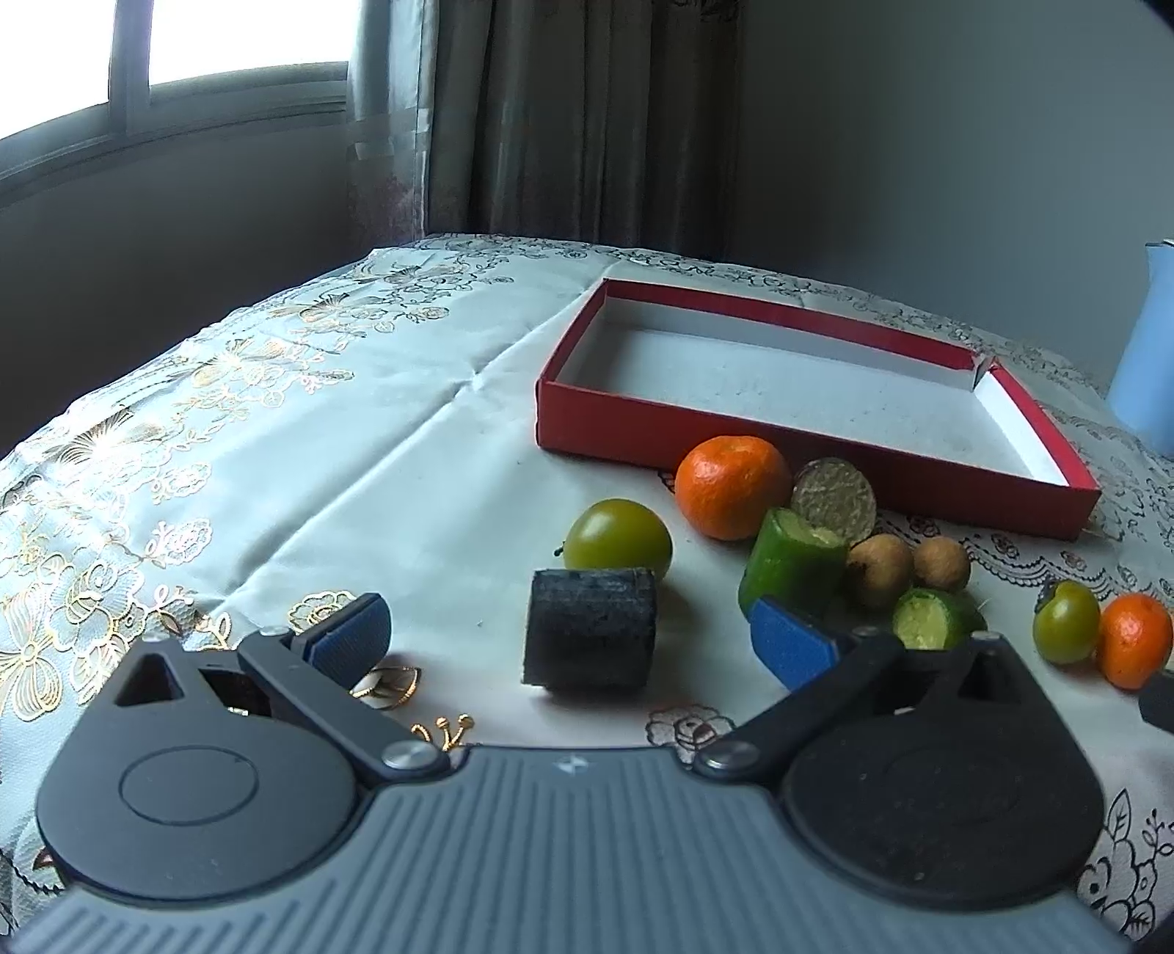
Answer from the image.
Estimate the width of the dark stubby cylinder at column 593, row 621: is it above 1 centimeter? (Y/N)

Y

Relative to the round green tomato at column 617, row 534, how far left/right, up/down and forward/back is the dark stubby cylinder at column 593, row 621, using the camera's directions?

left: 0.9 centimeters, down: 1.8 centimeters, back: 3.6 centimeters

